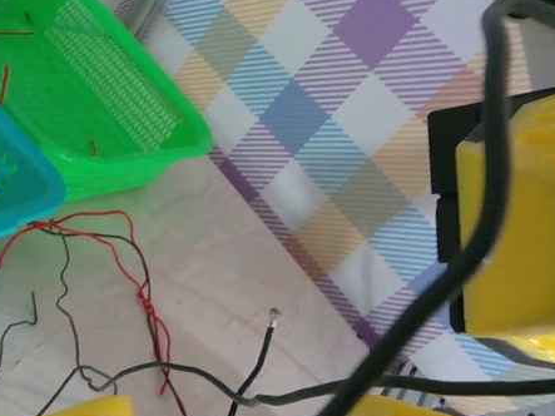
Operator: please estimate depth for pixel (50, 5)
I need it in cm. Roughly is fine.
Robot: 65 centimetres.
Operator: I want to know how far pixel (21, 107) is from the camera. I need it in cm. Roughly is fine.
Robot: 54 centimetres.
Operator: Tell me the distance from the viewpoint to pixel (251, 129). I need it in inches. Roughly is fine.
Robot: 32 inches.
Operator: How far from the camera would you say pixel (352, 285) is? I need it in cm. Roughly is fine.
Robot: 78 centimetres.
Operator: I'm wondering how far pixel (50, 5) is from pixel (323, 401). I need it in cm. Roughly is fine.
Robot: 62 centimetres.
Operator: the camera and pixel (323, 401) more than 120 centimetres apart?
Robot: No.
